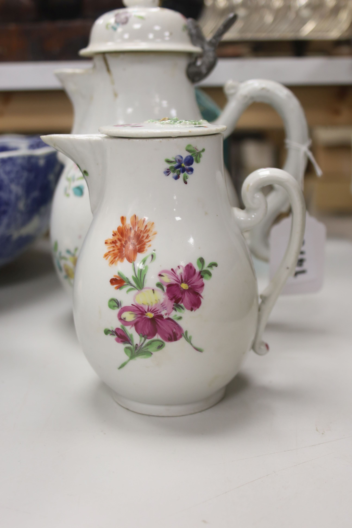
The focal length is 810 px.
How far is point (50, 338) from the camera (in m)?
0.49
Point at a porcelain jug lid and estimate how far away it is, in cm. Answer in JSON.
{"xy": [162, 129], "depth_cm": 36.9}
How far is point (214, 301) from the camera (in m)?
0.37
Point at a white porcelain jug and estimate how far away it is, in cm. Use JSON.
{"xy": [169, 265], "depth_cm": 36.8}
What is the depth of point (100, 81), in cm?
47.4
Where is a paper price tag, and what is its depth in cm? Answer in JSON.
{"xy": [306, 257], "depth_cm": 54.4}
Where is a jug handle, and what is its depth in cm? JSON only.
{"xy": [294, 241], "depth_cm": 40.5}
